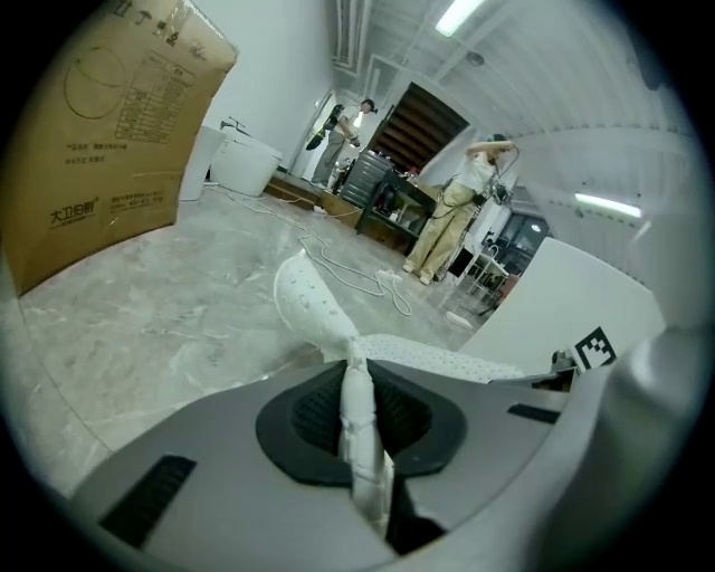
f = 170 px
Tell me the distance from the camera to the point at column 278, row 217. Report lengths in cm. Number only.

106.4

Depth estimate for the point at column 247, row 212, please. Report lengths in cm. Number only.

86.9

Judge whether the point at column 289, row 188 lies more than 100 cm away from the camera. Write 1 for yes and 0 for no.

1

